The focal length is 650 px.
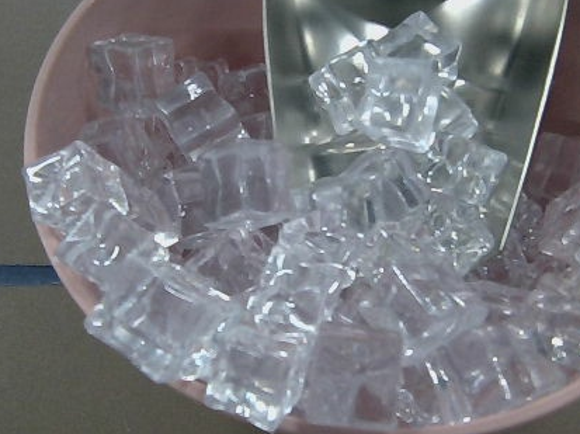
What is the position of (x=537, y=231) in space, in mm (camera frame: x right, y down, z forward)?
(83, 5, 218)

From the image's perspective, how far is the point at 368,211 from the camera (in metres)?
0.206

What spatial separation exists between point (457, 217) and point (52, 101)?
0.439 feet

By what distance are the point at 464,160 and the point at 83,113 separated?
12.9 centimetres

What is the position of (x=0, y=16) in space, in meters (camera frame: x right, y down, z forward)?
(-0.155, -0.108, 0.355)

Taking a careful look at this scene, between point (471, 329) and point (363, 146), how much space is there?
0.240 feet

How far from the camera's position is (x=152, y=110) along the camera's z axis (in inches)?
9.07

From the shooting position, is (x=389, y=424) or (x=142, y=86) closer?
(x=389, y=424)

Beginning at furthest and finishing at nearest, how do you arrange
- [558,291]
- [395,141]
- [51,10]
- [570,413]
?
1. [51,10]
2. [570,413]
3. [395,141]
4. [558,291]

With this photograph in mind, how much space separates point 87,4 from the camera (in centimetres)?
21.9

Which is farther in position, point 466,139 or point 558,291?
point 466,139

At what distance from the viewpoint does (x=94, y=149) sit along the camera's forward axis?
21.3 cm

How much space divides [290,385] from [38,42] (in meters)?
0.262

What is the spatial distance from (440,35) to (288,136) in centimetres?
6.6

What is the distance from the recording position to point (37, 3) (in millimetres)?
360

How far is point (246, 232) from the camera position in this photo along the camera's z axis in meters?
0.212

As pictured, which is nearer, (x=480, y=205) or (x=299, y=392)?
(x=299, y=392)

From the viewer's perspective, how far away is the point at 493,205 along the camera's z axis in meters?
0.216

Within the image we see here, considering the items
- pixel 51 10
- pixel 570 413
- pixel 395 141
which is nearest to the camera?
pixel 395 141

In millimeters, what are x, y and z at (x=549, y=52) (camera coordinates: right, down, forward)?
(88, -55, 218)

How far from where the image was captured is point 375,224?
0.672 feet

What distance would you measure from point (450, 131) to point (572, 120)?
5.5 cm

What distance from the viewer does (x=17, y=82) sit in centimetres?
33.0
